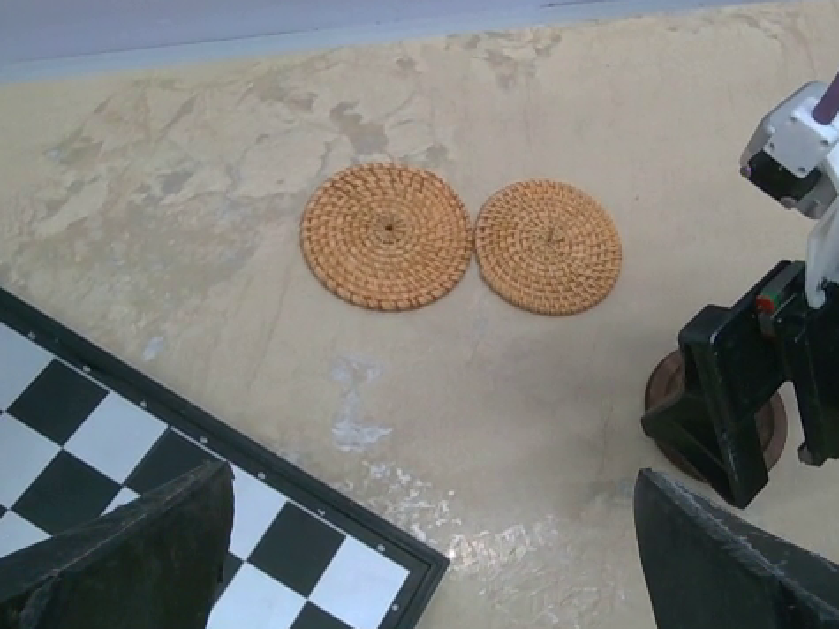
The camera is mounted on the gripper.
**Question:** Could you estimate how far the checkerboard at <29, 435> is from the fingertips of the gripper? In mm, please.
**Answer:** Approximately 282 millimetres.

**Question:** Could you estimate how far the tan wooden coaster at <548, 242> is from the fingertips of the gripper? In mm, please.
**Answer:** Approximately 320 millimetres.

